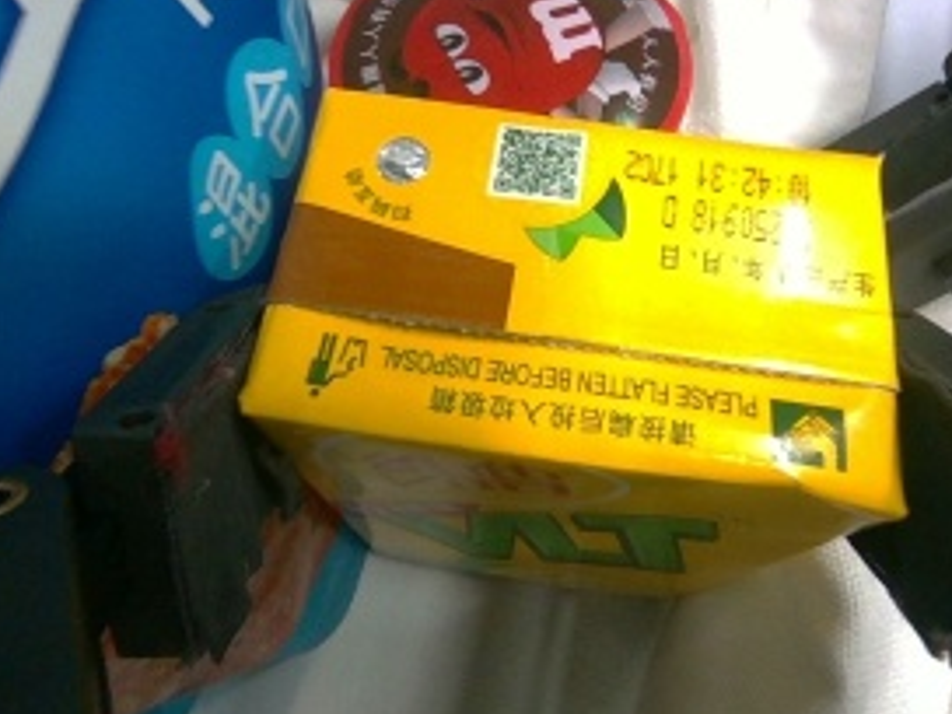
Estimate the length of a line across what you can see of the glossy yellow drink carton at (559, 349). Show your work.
Actual span ≈ 5.8 cm
Edges: (268, 313), (893, 392)
Apparent span = √((893 − 268)² + (392 − 313)²) = 630 px
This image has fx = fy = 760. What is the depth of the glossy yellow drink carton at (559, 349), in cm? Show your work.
Depth = focal length × actual span / apparent span = 760 × 5.8 / 630 = 7.0 cm
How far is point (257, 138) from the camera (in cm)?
9.1
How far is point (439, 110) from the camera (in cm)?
7.9
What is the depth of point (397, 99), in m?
0.079
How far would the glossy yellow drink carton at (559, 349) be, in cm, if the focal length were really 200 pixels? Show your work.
Depth = focal length × actual span / apparent span = 200 × 5.8 / 630 = 1.8 cm
